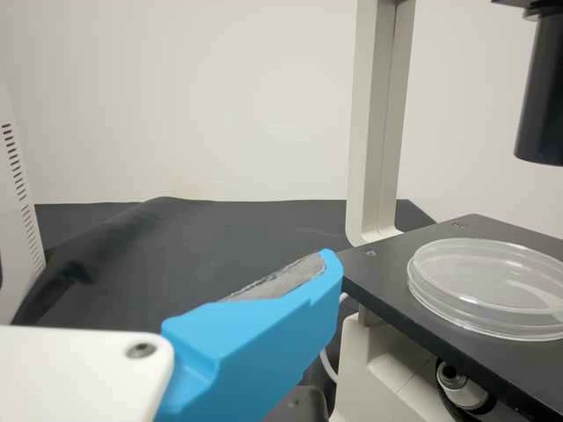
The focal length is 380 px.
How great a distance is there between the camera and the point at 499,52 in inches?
31.87

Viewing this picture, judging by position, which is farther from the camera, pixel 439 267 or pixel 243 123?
pixel 243 123

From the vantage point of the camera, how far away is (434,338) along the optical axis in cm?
19.0

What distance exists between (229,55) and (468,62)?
51.7 cm

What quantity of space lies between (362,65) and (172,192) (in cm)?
76.0

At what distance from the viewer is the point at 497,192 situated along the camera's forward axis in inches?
35.67

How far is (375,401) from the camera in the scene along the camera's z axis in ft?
0.942

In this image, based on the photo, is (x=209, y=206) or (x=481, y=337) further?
(x=209, y=206)

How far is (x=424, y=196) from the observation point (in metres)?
0.925

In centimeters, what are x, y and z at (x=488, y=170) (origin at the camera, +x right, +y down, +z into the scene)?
(47.6, -9.0, 89.1)

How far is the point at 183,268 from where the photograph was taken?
2.067 ft

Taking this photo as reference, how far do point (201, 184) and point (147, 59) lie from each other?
0.307m

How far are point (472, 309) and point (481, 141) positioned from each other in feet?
2.571

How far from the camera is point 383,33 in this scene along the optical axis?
0.284m

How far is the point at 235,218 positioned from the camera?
85.0cm

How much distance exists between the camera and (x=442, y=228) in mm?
318

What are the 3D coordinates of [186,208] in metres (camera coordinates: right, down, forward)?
(-0.229, -0.003, 0.921)

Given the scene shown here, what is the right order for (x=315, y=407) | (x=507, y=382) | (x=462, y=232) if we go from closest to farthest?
(x=507, y=382) < (x=315, y=407) < (x=462, y=232)

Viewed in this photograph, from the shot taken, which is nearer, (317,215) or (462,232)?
(462,232)

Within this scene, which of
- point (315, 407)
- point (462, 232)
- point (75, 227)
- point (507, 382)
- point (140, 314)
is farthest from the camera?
point (75, 227)

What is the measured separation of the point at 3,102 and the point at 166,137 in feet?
1.434

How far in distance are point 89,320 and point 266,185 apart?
546mm

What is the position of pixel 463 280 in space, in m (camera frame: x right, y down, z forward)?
(0.110, 0.042, 0.234)
